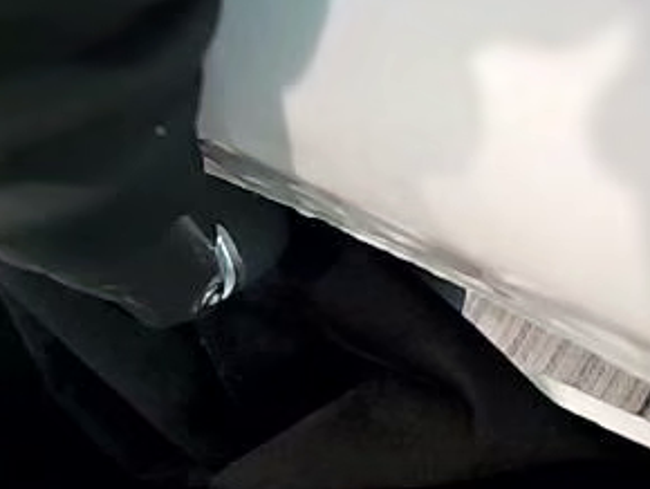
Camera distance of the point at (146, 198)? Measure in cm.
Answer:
8.3
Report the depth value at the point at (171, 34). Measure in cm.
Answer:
7.2
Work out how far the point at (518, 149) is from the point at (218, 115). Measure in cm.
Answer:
3.7
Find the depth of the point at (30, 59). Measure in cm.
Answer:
6.4
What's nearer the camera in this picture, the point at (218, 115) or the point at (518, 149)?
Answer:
point at (518, 149)
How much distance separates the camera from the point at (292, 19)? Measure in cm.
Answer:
7.4
